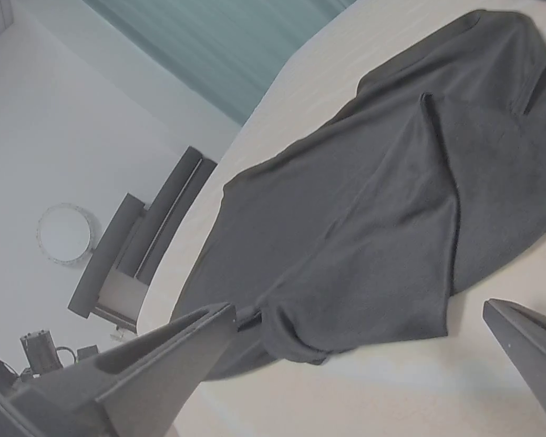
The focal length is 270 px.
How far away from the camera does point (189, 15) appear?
5.628 ft

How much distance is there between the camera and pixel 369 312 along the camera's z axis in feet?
0.539

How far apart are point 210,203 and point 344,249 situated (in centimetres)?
60.9

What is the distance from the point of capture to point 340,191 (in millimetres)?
257

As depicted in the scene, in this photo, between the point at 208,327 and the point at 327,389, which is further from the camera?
the point at 327,389

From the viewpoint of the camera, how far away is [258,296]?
11.56 inches

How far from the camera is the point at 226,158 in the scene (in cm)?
100.0

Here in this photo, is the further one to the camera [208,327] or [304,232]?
[304,232]

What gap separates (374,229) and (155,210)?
2.323m

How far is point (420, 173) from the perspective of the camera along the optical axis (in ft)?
0.561

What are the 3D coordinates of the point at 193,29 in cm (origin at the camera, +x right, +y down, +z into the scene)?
(-69.5, -139.2, 182.3)

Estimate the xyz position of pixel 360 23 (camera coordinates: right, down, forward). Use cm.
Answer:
(21.3, -53.3, 60.0)

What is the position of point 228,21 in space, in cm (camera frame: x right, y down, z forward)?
(-39.3, -134.0, 165.5)

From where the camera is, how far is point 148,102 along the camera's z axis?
2.288 m

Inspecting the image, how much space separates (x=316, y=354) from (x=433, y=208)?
12.8 centimetres

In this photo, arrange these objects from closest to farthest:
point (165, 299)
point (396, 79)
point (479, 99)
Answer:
point (479, 99), point (396, 79), point (165, 299)

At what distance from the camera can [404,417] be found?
0.115m

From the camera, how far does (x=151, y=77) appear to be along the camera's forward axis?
2268 millimetres

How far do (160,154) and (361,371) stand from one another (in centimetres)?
256.6

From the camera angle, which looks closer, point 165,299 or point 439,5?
point 439,5

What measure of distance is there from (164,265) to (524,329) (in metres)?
0.945

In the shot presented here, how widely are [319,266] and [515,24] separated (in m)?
0.266

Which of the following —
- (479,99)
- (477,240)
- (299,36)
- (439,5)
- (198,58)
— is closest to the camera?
(477,240)
